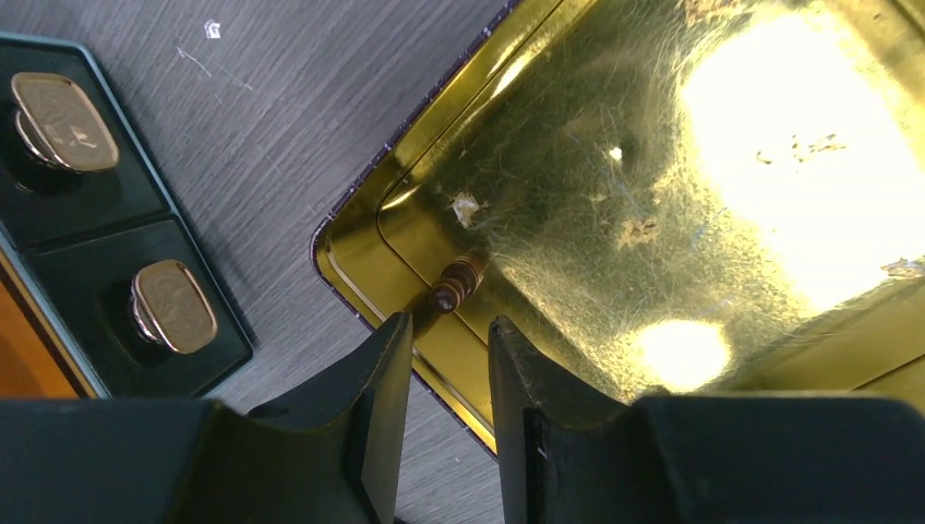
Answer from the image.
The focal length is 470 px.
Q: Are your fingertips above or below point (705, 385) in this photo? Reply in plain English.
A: In the photo, the fingertips are above point (705, 385).
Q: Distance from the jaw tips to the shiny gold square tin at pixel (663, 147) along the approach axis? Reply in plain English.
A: 0.050 m forward.
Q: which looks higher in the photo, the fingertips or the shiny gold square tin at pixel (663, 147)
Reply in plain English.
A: The shiny gold square tin at pixel (663, 147) is higher in the photo.
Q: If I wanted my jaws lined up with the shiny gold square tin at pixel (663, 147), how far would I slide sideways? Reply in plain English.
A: Should be 0.073 m to the right.
